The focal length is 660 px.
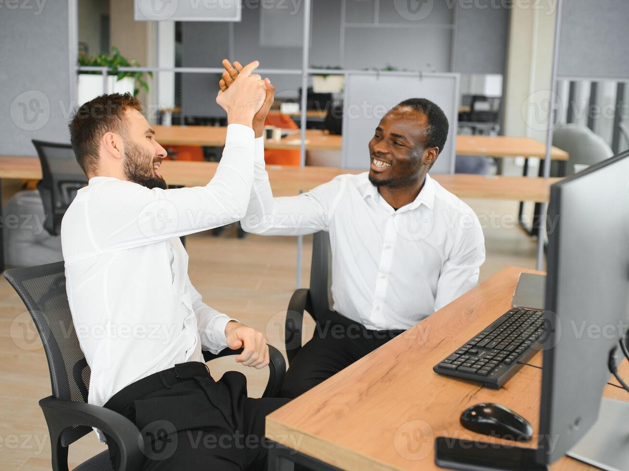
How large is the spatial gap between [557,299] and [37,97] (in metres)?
3.84

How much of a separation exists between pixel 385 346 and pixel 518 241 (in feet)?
13.5

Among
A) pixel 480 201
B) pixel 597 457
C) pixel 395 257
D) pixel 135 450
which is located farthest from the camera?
pixel 480 201

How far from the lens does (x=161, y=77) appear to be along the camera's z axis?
9.13 metres

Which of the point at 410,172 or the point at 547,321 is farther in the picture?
the point at 410,172

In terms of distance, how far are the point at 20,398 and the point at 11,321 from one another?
89 centimetres

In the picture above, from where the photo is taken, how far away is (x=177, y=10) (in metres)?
3.62

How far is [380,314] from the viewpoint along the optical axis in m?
1.86

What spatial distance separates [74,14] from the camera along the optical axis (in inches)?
151

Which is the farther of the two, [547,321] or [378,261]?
[378,261]

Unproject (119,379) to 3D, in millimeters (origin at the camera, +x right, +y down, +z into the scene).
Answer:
(-375, 278, 1280)

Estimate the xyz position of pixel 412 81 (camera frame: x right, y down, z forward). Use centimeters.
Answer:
(53, -83, 358)

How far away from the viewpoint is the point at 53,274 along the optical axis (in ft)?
4.40

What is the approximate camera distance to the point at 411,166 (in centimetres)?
194

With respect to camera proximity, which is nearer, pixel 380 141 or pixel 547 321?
pixel 547 321

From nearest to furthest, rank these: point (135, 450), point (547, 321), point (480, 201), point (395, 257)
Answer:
point (547, 321), point (135, 450), point (395, 257), point (480, 201)

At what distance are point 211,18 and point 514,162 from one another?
18.9 ft

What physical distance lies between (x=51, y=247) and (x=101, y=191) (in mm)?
2868

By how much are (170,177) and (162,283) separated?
2141 mm

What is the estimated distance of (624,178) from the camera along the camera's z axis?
83 centimetres

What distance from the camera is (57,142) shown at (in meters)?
3.61

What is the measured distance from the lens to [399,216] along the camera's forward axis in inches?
73.9

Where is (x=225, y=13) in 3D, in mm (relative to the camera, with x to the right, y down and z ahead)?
(-474, -1189, 3563)
